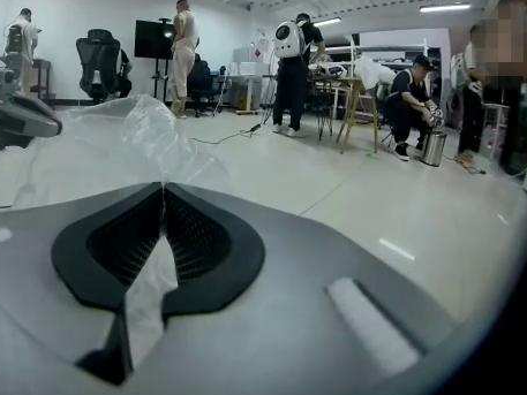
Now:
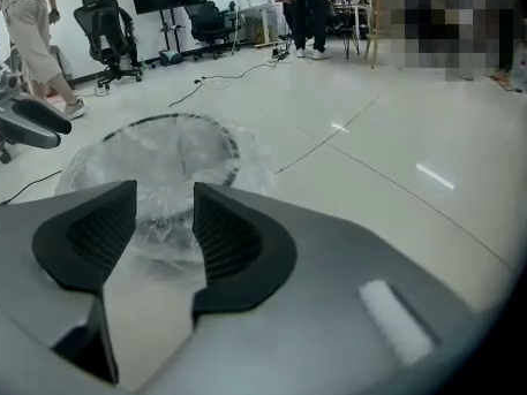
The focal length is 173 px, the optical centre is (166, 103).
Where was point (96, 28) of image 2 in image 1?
[93, 61]
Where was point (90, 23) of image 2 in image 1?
[89, 55]
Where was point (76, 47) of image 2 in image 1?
[68, 72]
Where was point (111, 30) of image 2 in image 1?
[107, 67]
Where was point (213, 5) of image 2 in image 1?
[206, 65]
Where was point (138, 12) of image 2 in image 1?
[136, 54]
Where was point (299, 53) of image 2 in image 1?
[275, 128]
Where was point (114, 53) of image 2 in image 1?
[103, 90]
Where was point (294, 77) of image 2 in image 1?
[267, 151]
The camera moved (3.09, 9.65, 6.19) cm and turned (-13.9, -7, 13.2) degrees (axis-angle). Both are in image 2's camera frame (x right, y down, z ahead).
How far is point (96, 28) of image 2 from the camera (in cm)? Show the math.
Same point in image 1: (93, 61)
Lens distortion: too large to triangulate
Depth by eye: about 172.8 cm
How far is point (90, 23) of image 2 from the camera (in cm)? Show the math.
Same point in image 1: (89, 55)
Lens distortion: too large to triangulate
Depth by eye: about 167.9 cm
